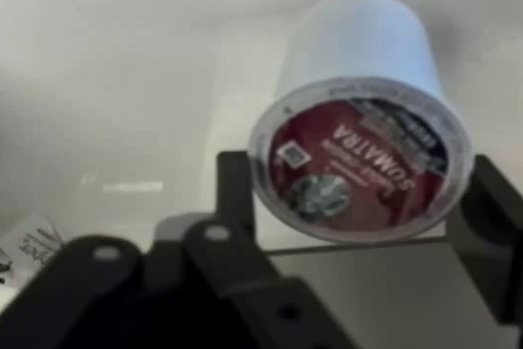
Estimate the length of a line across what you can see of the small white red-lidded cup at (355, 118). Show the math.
Actual size ≈ 4.4 cm
Edges: (278, 86), (471, 167)
Apparent size = √((471 - 278)² + (167 - 86)²) = 209 px
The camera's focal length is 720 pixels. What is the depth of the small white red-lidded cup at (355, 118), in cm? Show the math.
Depth = focal length · actual size / apparent size = 720 · 4.4 / 209 = 15.2 cm
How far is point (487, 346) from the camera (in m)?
0.233
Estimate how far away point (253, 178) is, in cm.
15.9
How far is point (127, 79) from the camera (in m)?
0.230
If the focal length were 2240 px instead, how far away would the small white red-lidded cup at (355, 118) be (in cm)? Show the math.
Depth = focal length · actual size / apparent size = 2240 · 4.4 / 209 = 47.2 cm
